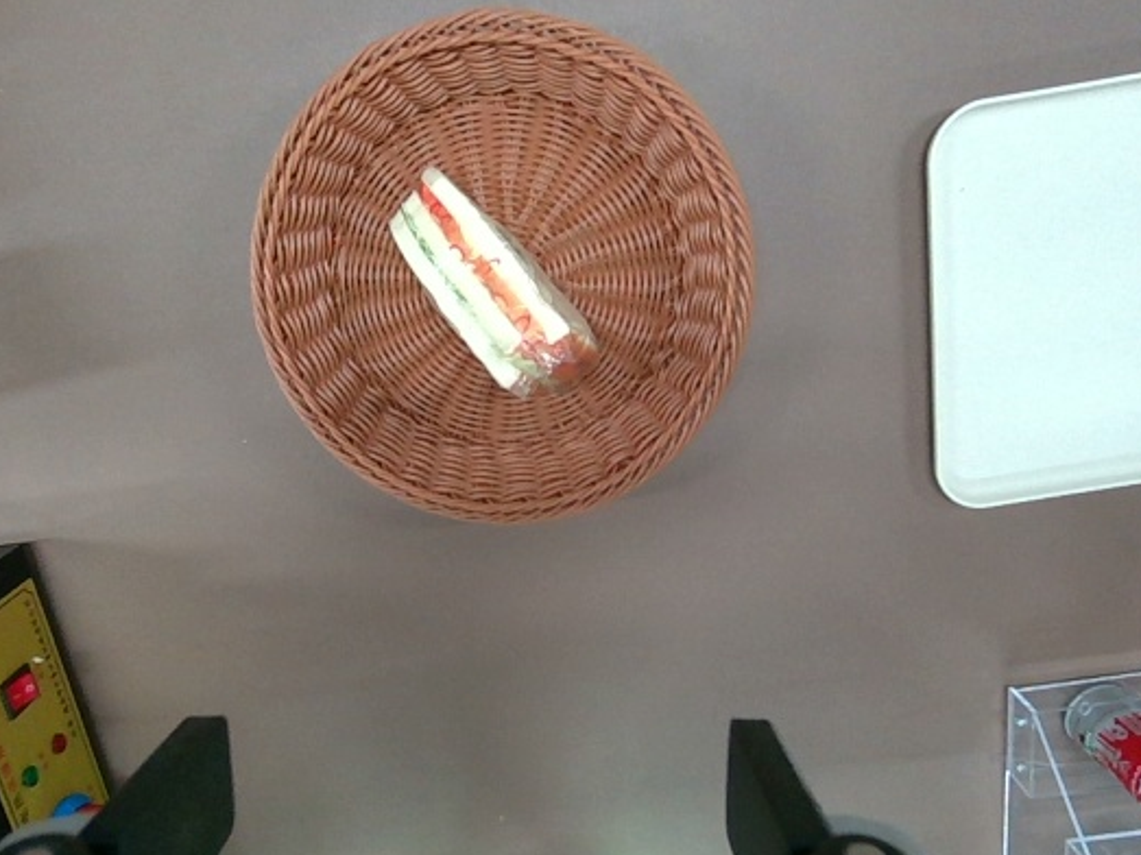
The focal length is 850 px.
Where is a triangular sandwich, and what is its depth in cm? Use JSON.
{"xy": [489, 286], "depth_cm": 44.9}
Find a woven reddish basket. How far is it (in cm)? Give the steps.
Location: (313, 343)
Endpoints: (322, 87), (682, 446)
Size in the image = √((682 − 322)² + (446 − 87)²) = 508 px
Actual size ≈ 28.9 cm
Depth = focal length × actual size / size in the image = 850 × 28.9 / 508 = 48.4 cm
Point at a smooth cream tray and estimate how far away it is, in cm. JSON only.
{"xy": [1089, 295], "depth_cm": 54.8}
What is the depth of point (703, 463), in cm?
58.4
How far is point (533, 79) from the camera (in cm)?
48.7
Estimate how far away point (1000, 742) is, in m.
0.65
